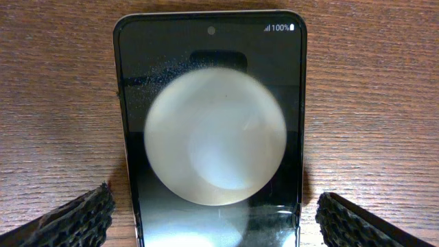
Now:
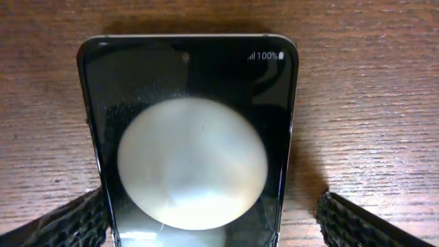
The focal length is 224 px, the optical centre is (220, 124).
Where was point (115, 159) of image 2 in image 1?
moved
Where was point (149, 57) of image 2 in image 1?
moved
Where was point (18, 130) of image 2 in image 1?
out of view
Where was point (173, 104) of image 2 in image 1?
moved
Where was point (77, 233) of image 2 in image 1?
on the gripper
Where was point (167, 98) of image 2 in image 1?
moved
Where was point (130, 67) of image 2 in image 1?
moved
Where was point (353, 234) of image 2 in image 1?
on the gripper
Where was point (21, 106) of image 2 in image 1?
out of view
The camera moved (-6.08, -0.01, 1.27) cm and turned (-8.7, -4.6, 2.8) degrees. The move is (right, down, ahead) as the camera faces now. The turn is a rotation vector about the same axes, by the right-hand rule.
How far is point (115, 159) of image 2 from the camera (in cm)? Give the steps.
In image 1: it moved, so can't triangulate
Estimated depth ≈ 8.2 cm
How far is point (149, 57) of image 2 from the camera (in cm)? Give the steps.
In image 1: it moved, so can't triangulate
Estimated depth ≈ 7.2 cm
